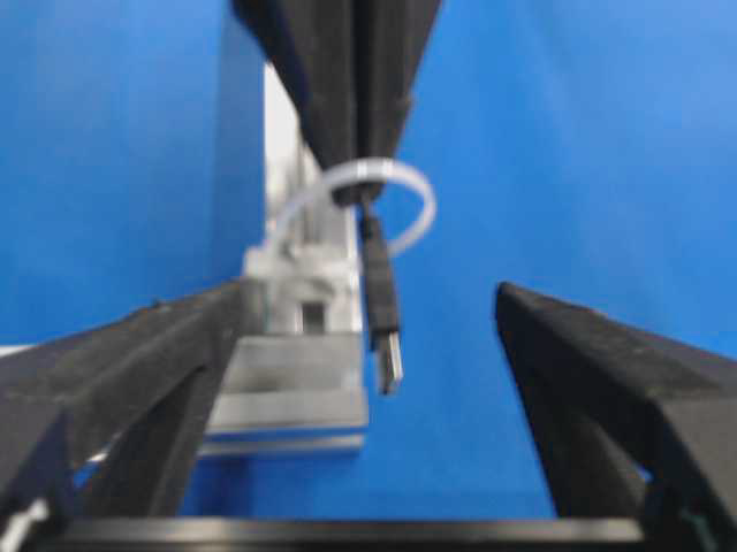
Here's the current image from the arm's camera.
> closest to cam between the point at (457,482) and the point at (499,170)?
The point at (457,482) is closer.
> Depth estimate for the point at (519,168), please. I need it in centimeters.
Around 30.3 cm.
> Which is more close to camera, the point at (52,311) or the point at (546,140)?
The point at (52,311), I think.
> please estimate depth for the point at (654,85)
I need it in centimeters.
The point at (654,85) sits about 33.6 cm away.
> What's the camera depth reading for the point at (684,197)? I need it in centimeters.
Around 30.0 cm.
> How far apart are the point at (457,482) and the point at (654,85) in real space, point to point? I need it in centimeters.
approx 21.3 cm
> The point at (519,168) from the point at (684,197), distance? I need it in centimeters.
They're about 6.8 cm apart.
